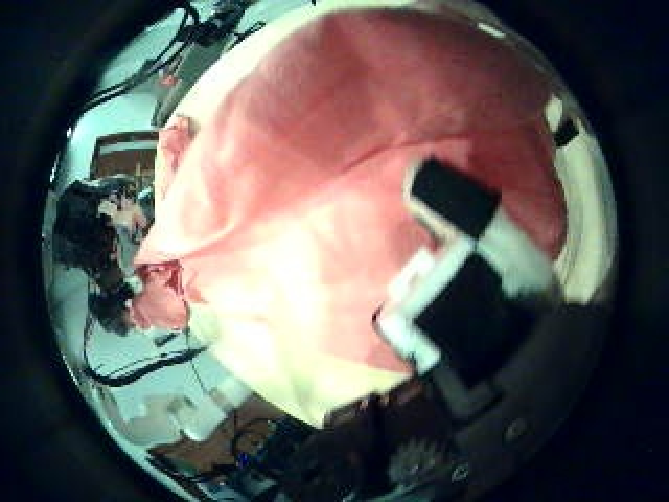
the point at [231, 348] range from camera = 10 in.
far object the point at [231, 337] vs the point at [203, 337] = The point at [203, 337].
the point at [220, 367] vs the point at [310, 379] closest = The point at [310, 379].
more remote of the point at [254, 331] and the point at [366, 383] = The point at [254, 331].
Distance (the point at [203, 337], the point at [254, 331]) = 16 in.
